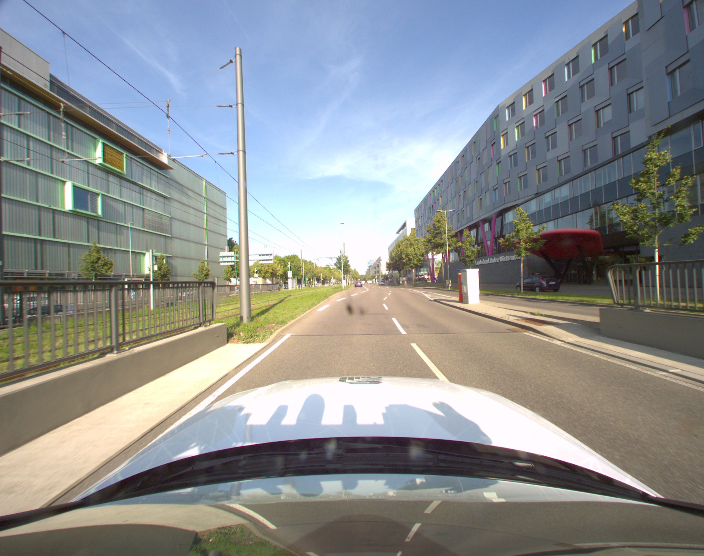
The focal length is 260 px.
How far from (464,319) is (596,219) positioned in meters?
31.1

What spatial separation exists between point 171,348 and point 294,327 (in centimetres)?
408

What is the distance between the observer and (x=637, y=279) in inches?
227

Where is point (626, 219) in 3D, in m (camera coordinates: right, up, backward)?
(11.99, 2.51, -11.71)

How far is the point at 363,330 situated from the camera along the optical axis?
7751mm

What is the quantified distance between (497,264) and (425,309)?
36924 mm

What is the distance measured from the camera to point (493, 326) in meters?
7.99

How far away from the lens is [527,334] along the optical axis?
6.78m

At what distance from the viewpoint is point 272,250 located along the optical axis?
47535mm

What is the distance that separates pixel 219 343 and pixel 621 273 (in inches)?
368

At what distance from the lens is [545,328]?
7.10 meters

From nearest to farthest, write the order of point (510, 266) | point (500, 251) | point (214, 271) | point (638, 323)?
point (638, 323) → point (510, 266) → point (500, 251) → point (214, 271)

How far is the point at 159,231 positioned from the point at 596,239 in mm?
60507

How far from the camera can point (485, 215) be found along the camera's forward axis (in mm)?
46908

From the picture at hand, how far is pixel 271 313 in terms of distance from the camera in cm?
1169

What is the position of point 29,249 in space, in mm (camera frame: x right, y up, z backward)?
(-34512, 2847, -27761)

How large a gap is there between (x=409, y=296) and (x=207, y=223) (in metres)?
57.5

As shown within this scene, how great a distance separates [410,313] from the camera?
36.8ft

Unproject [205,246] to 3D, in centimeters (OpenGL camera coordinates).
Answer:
(-3455, 682, -6022)

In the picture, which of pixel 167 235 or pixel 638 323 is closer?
pixel 638 323

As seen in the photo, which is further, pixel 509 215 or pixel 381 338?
pixel 509 215

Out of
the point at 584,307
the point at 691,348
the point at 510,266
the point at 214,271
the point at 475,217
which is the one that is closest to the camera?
the point at 691,348

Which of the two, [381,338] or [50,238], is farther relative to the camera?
[50,238]
